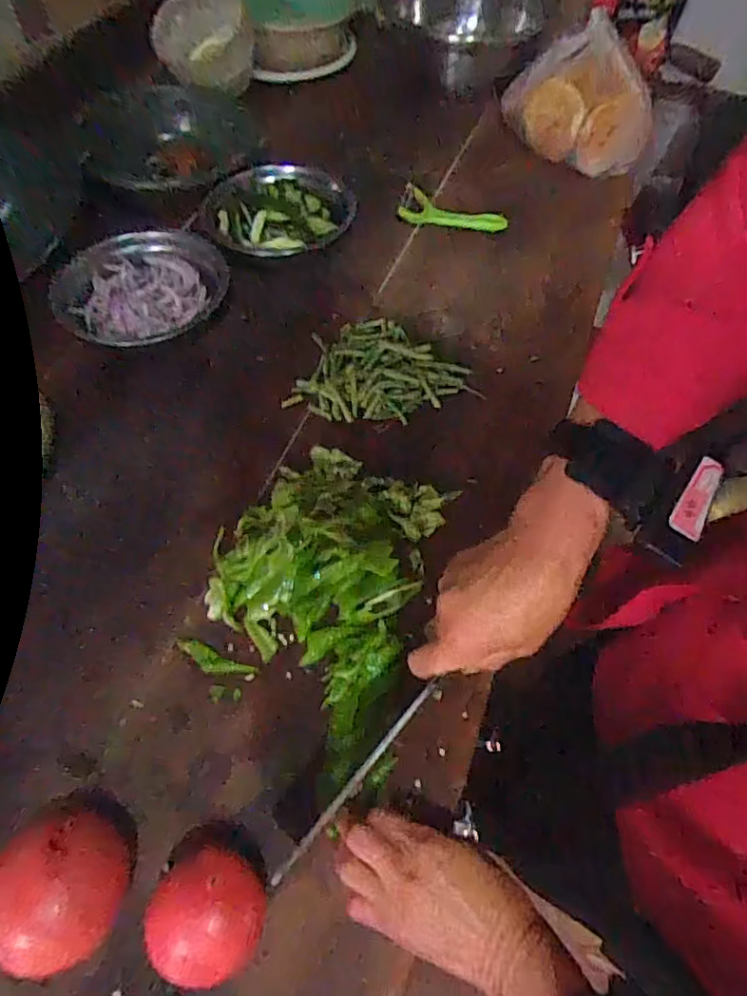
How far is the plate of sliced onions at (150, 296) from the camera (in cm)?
63.3
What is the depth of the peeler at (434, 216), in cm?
78.2
